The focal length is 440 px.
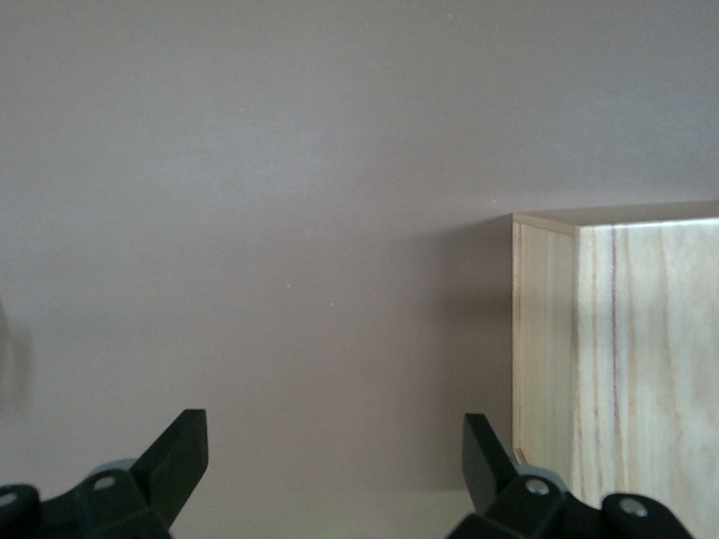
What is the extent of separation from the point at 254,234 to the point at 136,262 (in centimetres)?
18.0

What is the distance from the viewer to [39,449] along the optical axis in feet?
2.26

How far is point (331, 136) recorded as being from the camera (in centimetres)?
57.5

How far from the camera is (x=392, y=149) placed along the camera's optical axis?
573 millimetres

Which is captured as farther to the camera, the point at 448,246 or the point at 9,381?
the point at 9,381

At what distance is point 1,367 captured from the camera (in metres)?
0.67

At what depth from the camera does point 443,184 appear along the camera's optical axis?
1.890 feet

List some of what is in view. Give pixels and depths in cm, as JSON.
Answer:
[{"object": "cabinet", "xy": [629, 371], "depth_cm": 38.7}]

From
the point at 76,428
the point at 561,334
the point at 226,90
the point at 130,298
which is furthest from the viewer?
the point at 76,428

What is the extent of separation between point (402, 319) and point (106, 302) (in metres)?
0.44

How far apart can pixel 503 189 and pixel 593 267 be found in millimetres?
225

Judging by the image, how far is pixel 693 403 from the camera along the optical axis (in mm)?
389

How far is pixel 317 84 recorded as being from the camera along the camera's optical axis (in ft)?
1.85

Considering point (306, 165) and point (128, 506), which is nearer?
point (128, 506)

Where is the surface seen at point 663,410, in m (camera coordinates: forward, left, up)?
(0.392, -0.273, -0.124)

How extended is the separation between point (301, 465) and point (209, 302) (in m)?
0.28

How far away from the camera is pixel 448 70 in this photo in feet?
1.81

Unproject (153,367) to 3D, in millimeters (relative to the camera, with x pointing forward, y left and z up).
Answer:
(651, 315, -140)
